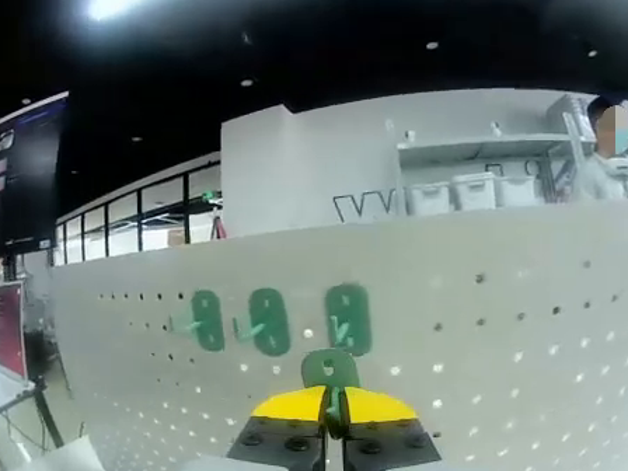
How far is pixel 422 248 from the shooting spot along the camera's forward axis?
158mm

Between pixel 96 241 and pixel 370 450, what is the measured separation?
651.2cm

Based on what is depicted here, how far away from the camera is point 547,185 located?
2.167 meters

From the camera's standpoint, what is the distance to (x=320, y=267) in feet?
0.577

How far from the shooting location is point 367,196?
269.1cm

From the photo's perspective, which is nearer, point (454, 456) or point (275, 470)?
point (275, 470)

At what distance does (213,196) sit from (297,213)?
64.22 inches

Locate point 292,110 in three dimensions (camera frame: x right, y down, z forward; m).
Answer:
(-0.240, -1.332, 2.954)

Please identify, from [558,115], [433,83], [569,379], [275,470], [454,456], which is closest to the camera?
[275,470]

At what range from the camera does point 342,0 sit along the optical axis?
5.142 feet

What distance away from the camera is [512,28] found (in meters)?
1.555

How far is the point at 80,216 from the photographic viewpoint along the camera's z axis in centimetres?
495.7

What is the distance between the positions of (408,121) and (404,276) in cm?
279.7

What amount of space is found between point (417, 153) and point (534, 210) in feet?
7.099

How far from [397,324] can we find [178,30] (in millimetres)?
2429

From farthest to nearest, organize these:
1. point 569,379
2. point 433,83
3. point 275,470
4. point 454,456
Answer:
point 433,83 > point 454,456 > point 569,379 > point 275,470

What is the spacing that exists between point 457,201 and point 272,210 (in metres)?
1.663

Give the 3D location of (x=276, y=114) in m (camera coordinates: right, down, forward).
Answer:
(-0.388, -1.241, 2.851)

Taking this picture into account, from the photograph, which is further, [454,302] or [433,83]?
[433,83]

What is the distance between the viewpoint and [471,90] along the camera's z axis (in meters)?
2.380

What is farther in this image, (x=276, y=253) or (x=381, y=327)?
(x=276, y=253)

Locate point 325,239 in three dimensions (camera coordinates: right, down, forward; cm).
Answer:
(0.7, 0.2, 17.5)

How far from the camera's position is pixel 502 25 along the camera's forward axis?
1.562m
